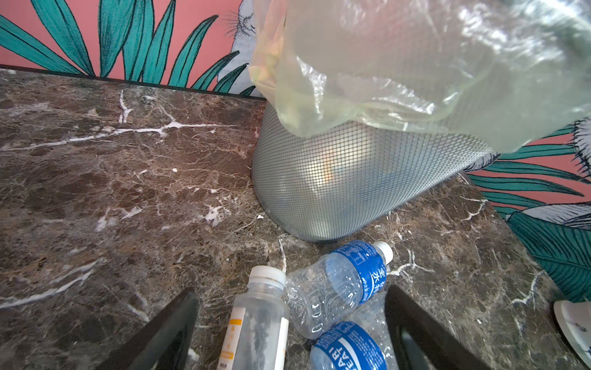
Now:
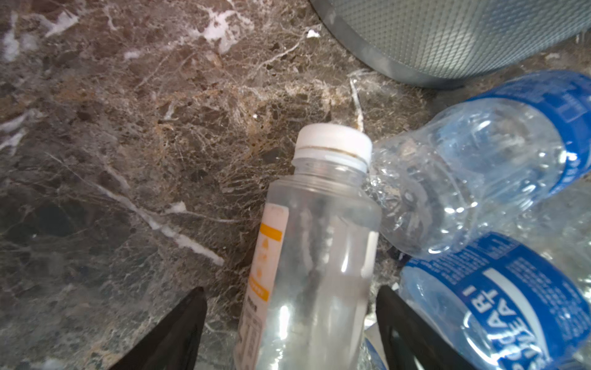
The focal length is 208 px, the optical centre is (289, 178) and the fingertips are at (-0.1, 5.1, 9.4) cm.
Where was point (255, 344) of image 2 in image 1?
out of view
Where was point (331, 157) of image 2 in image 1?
[266, 282]
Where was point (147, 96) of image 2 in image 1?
[170, 249]
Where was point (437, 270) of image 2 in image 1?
[321, 344]
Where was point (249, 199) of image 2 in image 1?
[220, 311]
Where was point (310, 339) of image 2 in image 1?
out of view
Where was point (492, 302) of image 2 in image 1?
[340, 354]
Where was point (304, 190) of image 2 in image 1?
[254, 298]
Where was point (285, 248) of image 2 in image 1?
[243, 328]
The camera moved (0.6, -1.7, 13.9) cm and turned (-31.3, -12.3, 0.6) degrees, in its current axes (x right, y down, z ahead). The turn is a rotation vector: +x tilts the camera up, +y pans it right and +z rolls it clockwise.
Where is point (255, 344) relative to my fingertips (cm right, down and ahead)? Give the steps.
In image 1: out of view, so can't triangulate
Depth ≈ 8.2 cm
Right of the camera ≈ -1.4 cm
Down from the camera ≈ 6.2 cm
From the fingertips = (right, down, depth) - fingertips = (-1.4, 6.2, 8.2) - (-0.1, 5.1, 9.4) = (-1.3, 1.1, -1.2) cm
Would the fingertips close on that exact spot? yes
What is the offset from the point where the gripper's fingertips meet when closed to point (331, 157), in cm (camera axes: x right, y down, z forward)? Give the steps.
In image 1: (266, 282)
Lens distortion: small
Without the rotation = (266, 282) rotated by (31.3, 12.3, -0.6) degrees = (312, 160)
Shift in x = 312 - 331 = -19 px
Pixels from centre = 312 - 289 = 23 px
Depth = (focal length × move right - pixels from centre × move ahead) / shift = (208 × 0.6 - 23 × 13.9) / (-19) = (124.8 - 319.7) / (-19) = -194.9 / (-19) = 10.3 cm
Right of the camera = (x - centre x) × depth / focal length = (331 - 289) × 10.3 / 208 = 2.1 cm
Down from the camera = (y - centre y) × depth / focal length = (157 - 178) × 10.3 / 208 = -1.0 cm
From the fingertips = (right, down, depth) - fingertips = (2.1, -1.0, 10.3) - (-0.1, 5.1, 9.4) = (2.2, -6.1, 0.9) cm
Would the fingertips close on that exact spot? no
